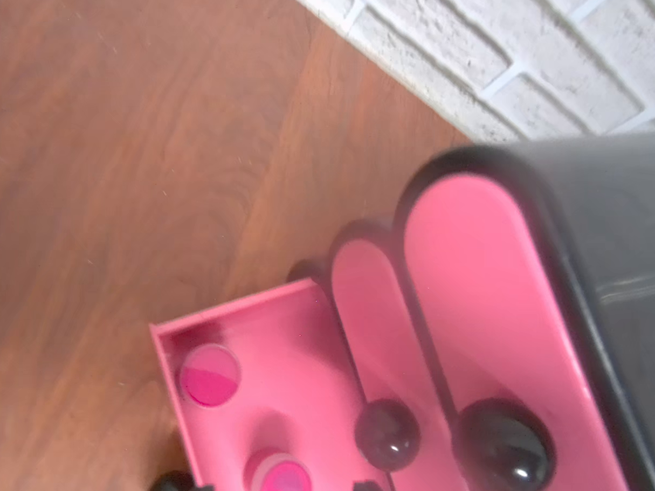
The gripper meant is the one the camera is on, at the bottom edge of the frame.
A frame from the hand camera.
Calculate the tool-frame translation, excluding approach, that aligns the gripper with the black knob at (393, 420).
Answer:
right by 5.1 centimeters, then down by 4.6 centimeters
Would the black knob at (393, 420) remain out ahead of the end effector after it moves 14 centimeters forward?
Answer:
no
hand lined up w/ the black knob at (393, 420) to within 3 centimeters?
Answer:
no
